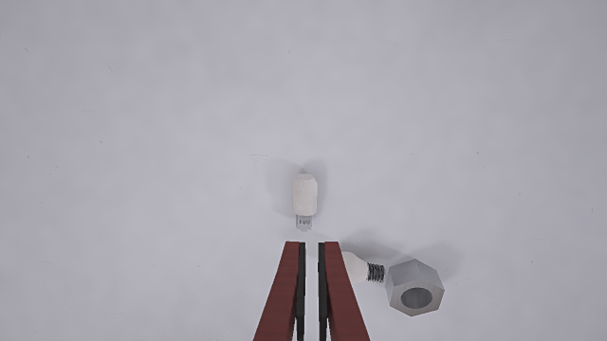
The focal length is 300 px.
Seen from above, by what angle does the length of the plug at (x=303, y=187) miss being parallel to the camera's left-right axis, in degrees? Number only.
89
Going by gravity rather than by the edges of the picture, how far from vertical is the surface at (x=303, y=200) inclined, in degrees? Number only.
90
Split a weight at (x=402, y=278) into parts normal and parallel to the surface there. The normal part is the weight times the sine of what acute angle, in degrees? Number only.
1
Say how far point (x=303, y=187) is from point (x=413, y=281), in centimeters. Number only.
11
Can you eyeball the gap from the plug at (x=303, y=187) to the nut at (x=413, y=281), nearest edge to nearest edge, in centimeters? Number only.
8
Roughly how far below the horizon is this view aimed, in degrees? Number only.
62
